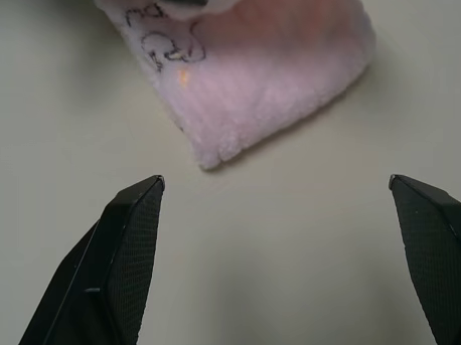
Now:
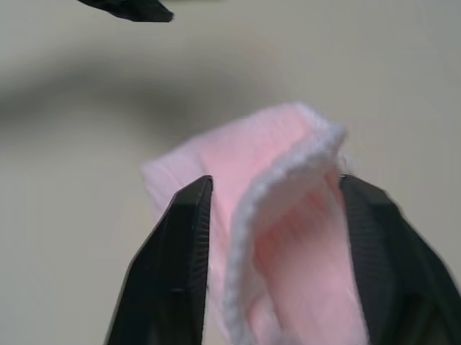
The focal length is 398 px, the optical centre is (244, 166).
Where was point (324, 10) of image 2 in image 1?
out of view
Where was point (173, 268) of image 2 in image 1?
on the gripper
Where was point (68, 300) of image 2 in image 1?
[2, 84]
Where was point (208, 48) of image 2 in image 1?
out of view
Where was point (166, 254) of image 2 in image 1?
on the gripper
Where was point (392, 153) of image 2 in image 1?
out of view
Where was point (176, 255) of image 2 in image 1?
on the gripper
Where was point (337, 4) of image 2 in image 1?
out of view
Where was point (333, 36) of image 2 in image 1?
out of view
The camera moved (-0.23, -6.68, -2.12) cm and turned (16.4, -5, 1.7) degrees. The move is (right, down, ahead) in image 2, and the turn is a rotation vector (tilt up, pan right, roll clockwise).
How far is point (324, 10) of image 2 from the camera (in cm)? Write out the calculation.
Same point in image 1: out of view, so can't triangulate
Estimated depth ≈ 40.0 cm
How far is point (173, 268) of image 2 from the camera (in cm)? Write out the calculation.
Same point in image 1: it moves with the camera, so can't triangulate
Estimated depth ≈ 8.1 cm
